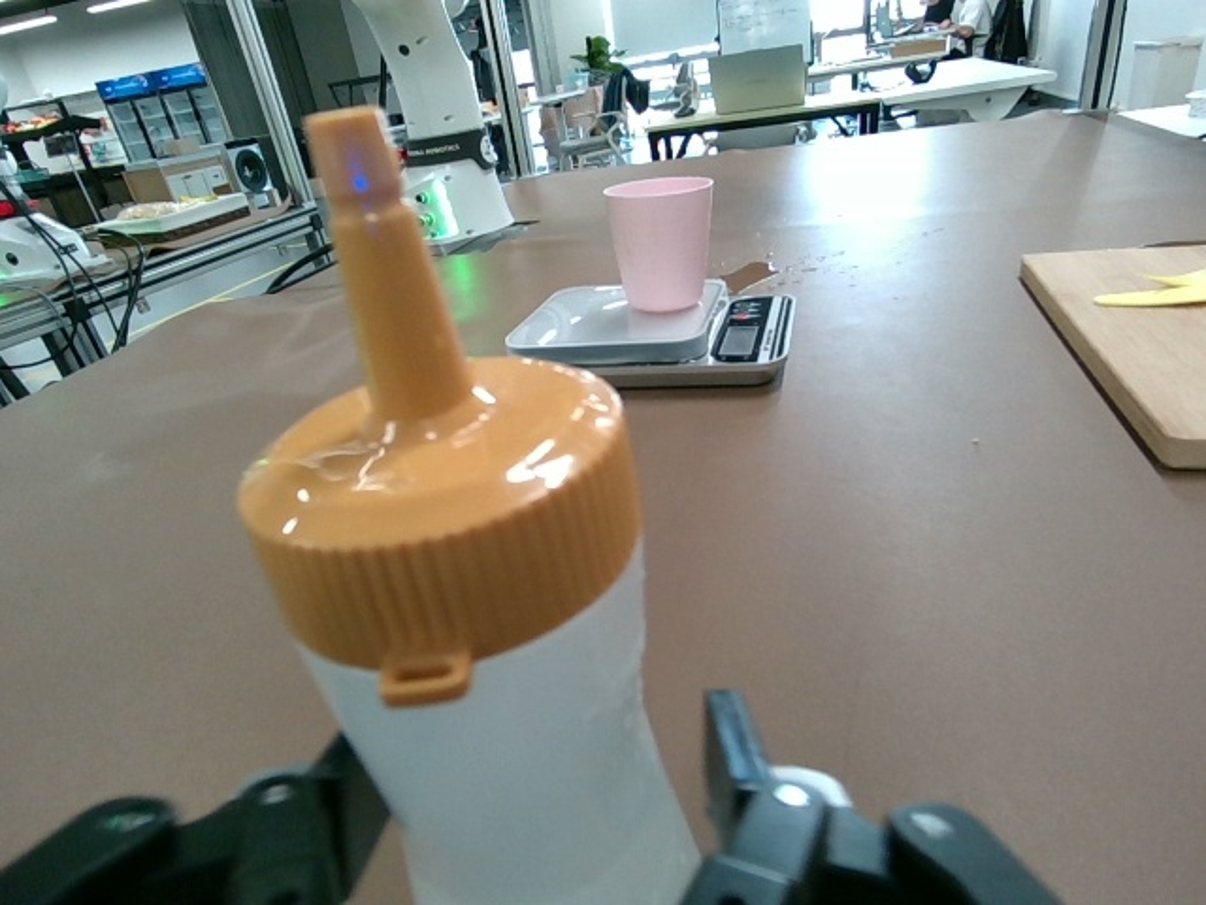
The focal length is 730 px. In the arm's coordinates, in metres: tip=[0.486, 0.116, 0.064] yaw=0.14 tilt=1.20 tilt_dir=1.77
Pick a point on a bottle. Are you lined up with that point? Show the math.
Bottle: pixel (441, 519)
Spot straight below the gripper: (609, 902)
Offset right in the picture: about 0.008 m (measured parallel to the ground, though from here the point appears left of the landing spot)
Offset up in the picture: about -0.053 m (measured parallel to the ground, though from here the point appears above the landing spot)
Picture right, in the arm's axes = (cos(yaw), sin(yaw)) = (cos(0.14), sin(0.14)) = (0.990, 0.140)
Picture up, in the arm's axes = (-sin(yaw), cos(yaw)) = (-0.140, 0.990)
Move = offset right * picture right + offset up * picture up = 0.008 * (0.990, 0.140) + (-0.053) * (-0.140, 0.990) = (0.015, -0.051) m
New position = tip + move = (0.486, 0.116) + (0.015, -0.051) = (0.501, 0.065) m
Distance to move = sqrt(0.015^2 + (-0.051)^2) = 0.053 m
Lined up (within 0.02 m)? 0.053 >= 0.02, so no
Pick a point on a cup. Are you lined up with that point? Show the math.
Cup: pixel (660, 217)
Spot straight below the gripper: (609, 902)
Offset right in the picture: about 0.058 m
Offset up in the picture: about 0.381 m
Picture right, in the arm's axes = (cos(yaw), sin(yaw)) = (cos(0.14), sin(0.14)) = (0.990, 0.140)
Picture up, in the arm's axes = (-sin(yaw), cos(yaw)) = (-0.140, 0.990)
Move = offset right * picture right + offset up * picture up = 0.058 * (0.990, 0.140) + 0.381 * (-0.140, 0.990) = (0.004, 0.385) m
New position = tip + move = (0.486, 0.116) + (0.004, 0.385) = (0.490, 0.501) m
Distance to move = sqrt(0.004^2 + 0.385^2) = 0.385 m
Lined up (within 0.02 m)? 0.385 >= 0.02, so no
